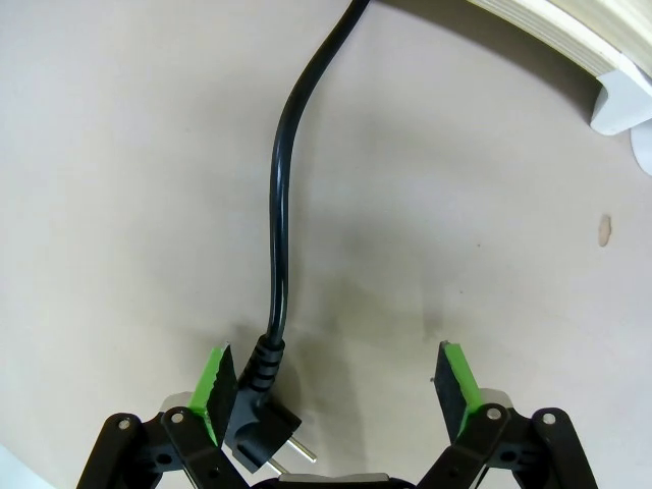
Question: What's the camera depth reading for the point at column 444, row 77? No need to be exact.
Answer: It's 14 centimetres away.

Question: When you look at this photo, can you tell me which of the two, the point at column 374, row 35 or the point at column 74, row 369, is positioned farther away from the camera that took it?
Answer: That would be the point at column 74, row 369.

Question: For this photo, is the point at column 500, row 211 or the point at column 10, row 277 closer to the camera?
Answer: Pretty sure it's the point at column 500, row 211.

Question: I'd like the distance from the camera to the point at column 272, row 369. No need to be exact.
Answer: 15 centimetres, roughly.

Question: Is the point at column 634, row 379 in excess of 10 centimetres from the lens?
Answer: yes

